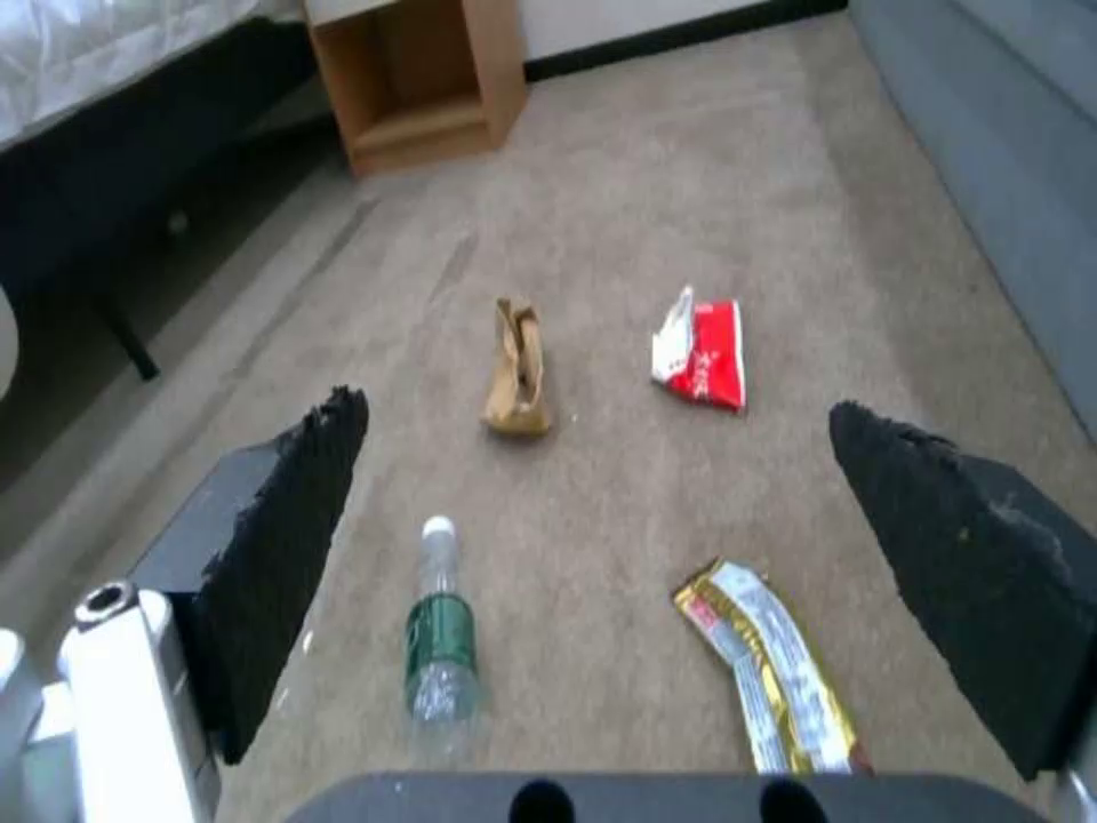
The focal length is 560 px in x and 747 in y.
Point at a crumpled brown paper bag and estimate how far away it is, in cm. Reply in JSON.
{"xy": [515, 368], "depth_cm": 64.8}
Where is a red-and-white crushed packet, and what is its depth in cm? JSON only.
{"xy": [701, 353], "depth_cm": 65.1}
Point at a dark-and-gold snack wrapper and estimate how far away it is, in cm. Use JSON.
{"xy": [769, 665], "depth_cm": 39.4}
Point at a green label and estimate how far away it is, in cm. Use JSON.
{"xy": [440, 641], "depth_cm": 43.8}
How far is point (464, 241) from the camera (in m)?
1.045
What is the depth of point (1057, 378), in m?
0.525
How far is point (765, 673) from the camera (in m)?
0.391
